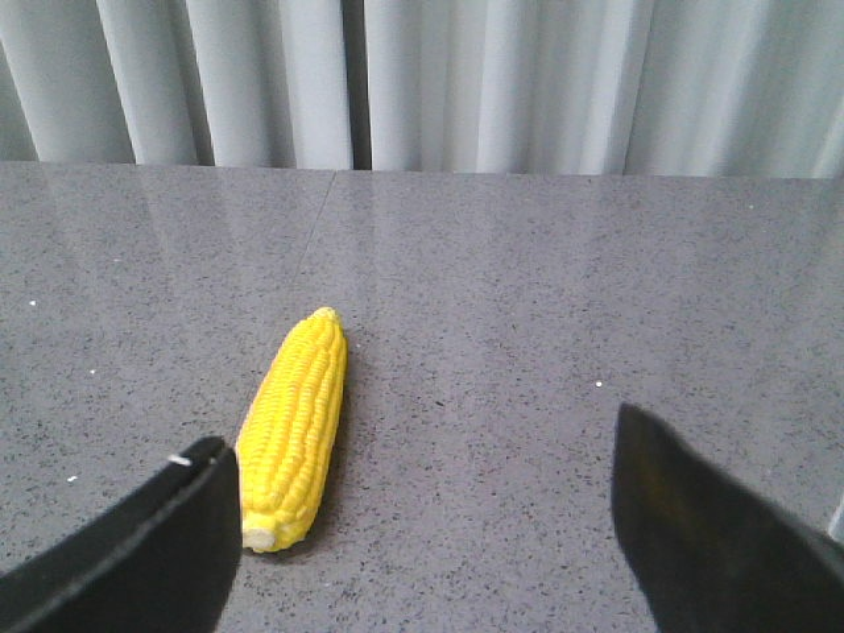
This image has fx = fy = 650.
**Question:** Please work out how wide the corn is.
A) 47 millimeters B) 90 millimeters
**Answer:** A)

**Question:** Compute the depth of the corn in camera coordinates.
A) 234 millimeters B) 328 millimeters
**Answer:** B)

